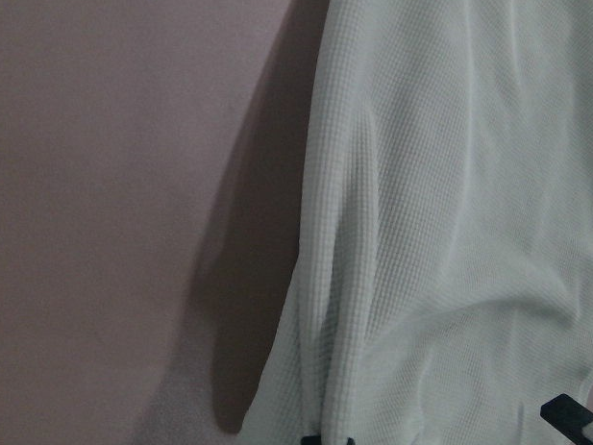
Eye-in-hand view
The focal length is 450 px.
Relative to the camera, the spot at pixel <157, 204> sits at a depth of 7 inches.
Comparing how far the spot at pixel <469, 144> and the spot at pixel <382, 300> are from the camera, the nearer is the spot at pixel <382, 300>.
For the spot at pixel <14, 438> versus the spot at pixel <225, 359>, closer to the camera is the spot at pixel <14, 438>.
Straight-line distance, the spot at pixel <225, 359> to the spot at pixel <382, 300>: 3 inches.
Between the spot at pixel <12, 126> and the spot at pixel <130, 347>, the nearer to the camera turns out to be the spot at pixel <12, 126>.
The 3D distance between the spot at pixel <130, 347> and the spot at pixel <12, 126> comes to 3 inches.
